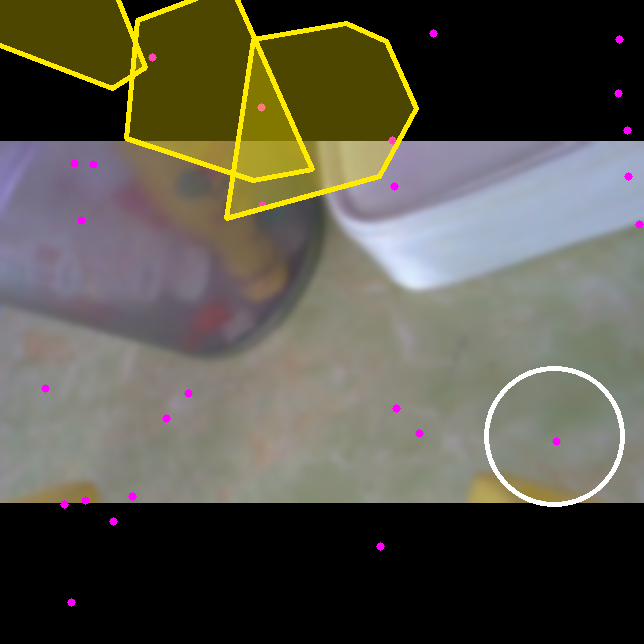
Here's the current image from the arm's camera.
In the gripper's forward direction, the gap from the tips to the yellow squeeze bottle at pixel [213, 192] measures 21.7 centimeters.
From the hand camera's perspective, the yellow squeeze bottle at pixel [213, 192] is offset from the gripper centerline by 2.8 centimeters up.
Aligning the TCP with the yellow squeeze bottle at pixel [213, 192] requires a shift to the left.
